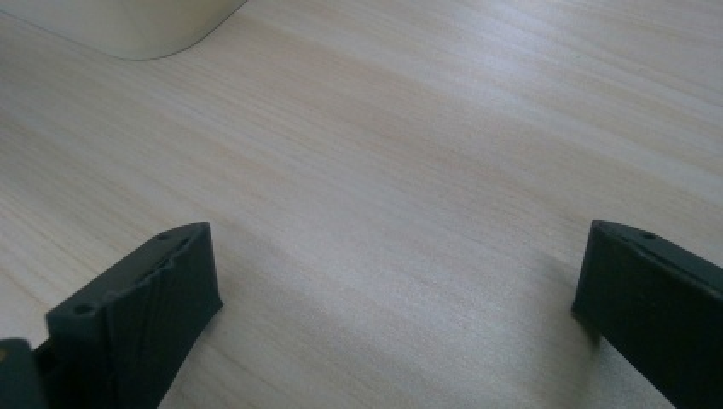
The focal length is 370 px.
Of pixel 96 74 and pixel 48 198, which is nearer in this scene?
pixel 48 198

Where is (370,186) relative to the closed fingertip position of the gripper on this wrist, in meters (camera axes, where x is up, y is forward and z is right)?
(0.014, 0.003, -0.006)

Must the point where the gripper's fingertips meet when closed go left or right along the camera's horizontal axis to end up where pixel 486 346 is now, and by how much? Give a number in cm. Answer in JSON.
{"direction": "right", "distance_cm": 2.4}

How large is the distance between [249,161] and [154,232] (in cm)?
3.5

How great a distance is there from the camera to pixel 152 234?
0.11m

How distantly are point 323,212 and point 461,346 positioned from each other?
0.05 meters

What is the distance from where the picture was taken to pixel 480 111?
0.13 m

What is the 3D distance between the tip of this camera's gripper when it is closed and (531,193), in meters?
0.04

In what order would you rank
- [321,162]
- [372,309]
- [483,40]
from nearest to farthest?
[372,309], [321,162], [483,40]

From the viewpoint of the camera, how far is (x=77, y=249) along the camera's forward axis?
106 millimetres

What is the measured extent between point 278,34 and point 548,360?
0.14 meters

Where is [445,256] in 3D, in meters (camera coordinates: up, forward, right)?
(-0.014, 0.105, 0.024)

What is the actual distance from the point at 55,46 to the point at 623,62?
21.8cm

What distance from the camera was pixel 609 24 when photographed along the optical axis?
0.483 ft

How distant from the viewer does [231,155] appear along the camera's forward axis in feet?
0.40

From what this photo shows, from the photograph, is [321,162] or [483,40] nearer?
[321,162]

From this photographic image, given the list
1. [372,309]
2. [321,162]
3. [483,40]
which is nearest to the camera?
[372,309]

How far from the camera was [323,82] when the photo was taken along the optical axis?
13.4 centimetres

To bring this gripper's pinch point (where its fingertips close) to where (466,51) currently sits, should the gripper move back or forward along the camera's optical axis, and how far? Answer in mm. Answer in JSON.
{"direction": "forward", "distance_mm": 28}

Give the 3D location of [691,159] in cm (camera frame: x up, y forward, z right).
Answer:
(1.5, 11.9, 10.8)

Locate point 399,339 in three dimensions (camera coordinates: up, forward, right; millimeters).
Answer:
(-35, 95, 10)

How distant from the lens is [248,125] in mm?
126

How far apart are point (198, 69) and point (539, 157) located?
0.410ft

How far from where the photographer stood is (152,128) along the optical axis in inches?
4.94

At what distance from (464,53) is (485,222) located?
0.07 meters

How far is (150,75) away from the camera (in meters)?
0.14

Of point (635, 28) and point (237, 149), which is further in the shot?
point (635, 28)
